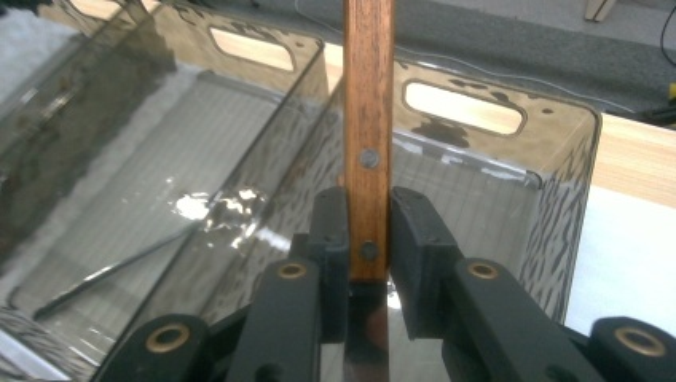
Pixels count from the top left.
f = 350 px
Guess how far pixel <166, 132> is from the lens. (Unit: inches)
12.6 inches
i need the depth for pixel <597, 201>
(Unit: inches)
10.2 inches
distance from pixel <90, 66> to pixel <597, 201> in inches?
15.9 inches
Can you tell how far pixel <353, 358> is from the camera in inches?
3.2 inches
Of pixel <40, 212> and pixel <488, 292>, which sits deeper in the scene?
pixel <40, 212>
